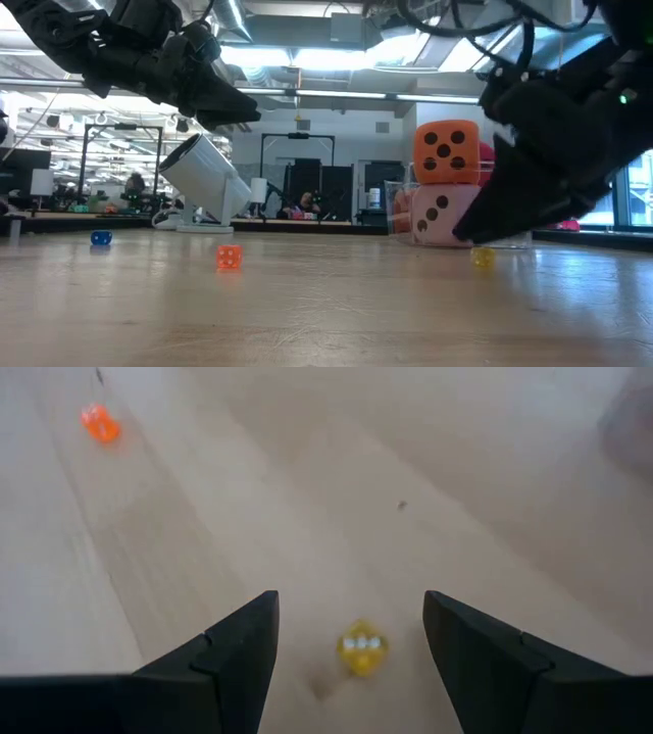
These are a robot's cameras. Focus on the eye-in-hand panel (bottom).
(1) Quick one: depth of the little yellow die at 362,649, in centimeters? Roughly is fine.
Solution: It's 12cm away.
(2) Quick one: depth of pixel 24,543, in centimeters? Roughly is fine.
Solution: It's 16cm away.
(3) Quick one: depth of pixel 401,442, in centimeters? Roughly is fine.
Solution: It's 16cm away.
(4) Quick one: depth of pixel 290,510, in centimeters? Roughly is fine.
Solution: It's 15cm away.
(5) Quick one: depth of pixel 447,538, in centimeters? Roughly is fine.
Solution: It's 14cm away.
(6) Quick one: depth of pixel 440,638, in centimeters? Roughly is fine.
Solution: It's 10cm away.
